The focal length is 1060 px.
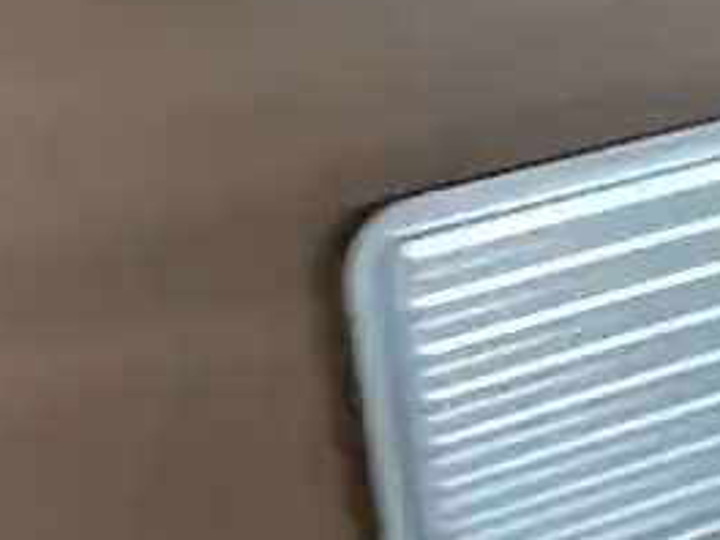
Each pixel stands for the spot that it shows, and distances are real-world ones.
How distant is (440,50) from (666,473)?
0.713 ft

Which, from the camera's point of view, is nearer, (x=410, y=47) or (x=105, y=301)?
(x=105, y=301)

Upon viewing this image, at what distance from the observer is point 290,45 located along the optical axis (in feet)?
1.233

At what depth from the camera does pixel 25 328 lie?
0.360 metres

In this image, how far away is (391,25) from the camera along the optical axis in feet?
1.277

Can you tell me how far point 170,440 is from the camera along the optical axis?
1.282ft

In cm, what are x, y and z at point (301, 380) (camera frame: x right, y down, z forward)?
(-2.3, 4.3, 40.7)

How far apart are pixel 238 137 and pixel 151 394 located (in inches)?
3.89

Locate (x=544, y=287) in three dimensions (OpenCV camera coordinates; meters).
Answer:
(0.072, 0.007, 0.434)

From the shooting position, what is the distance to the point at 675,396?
0.476 metres

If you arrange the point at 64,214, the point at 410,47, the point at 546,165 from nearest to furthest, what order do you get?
the point at 64,214, the point at 410,47, the point at 546,165

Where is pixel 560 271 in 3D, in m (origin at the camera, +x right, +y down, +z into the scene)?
(0.078, 0.001, 0.436)

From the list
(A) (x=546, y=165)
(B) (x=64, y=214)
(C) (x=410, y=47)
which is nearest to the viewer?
(B) (x=64, y=214)

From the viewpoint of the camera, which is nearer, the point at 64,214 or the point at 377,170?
the point at 64,214

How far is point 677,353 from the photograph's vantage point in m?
0.471

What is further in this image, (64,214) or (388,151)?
(388,151)

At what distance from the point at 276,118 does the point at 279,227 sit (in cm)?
4.0

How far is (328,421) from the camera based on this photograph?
1.363 feet

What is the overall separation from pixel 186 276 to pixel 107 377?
0.047 m

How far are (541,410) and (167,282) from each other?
6.67 inches

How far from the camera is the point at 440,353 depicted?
418 mm

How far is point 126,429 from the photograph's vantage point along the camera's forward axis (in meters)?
0.383

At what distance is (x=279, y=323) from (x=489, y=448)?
0.109m
